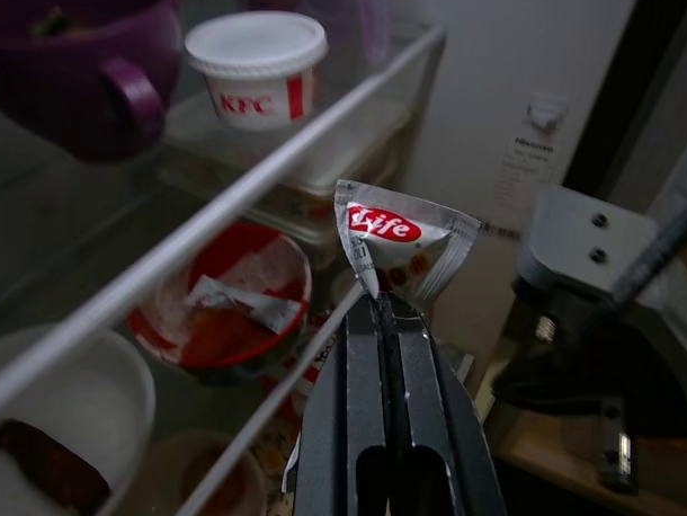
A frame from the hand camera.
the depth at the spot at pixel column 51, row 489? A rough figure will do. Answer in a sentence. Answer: From the lens, the spot at pixel column 51, row 489 is about 21 cm away.
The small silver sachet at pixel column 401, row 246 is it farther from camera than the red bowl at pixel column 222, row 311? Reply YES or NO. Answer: NO.
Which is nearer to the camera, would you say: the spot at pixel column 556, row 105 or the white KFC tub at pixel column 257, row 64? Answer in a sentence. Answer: The nearer to the camera, of the spot at pixel column 556, row 105 and the white KFC tub at pixel column 257, row 64, is the white KFC tub at pixel column 257, row 64.
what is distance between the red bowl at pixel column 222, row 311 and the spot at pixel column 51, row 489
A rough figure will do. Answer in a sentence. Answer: The estimated distance from the spot at pixel column 51, row 489 to the red bowl at pixel column 222, row 311 is 12 cm.
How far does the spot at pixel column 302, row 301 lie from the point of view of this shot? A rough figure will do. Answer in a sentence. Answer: The spot at pixel column 302, row 301 has a depth from the camera of 28 cm.
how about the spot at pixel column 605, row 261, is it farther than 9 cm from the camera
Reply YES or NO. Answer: YES.
